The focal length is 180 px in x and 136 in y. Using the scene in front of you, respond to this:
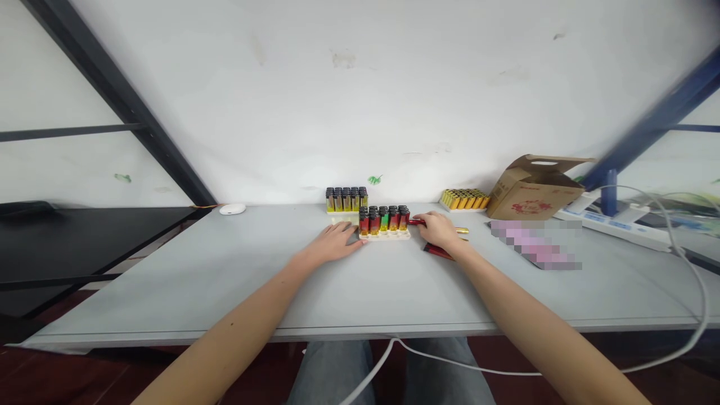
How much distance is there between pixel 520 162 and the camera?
443mm

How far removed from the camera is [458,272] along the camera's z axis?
0.324 m

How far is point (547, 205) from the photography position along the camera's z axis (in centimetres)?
43.6

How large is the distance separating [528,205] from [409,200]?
30.0 cm

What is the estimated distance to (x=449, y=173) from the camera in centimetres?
52.0

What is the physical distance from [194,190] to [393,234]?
1.871 ft

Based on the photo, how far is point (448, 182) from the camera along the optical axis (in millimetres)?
542

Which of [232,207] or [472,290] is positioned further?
[232,207]

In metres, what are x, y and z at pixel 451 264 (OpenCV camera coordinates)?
(0.169, 0.155, 0.345)

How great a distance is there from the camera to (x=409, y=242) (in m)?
0.400

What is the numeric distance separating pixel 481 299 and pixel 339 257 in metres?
0.242

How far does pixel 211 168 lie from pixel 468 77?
663 mm

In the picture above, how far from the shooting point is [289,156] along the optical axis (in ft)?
1.521

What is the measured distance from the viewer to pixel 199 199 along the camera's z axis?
53.0 cm

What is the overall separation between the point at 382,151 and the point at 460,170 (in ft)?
0.785

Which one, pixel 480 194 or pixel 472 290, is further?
pixel 480 194

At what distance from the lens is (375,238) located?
16.11 inches

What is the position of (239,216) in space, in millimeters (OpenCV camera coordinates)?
(-360, 52, 518)

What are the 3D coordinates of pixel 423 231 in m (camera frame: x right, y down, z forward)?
(0.133, 0.084, 0.400)

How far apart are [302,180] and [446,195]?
0.431 metres
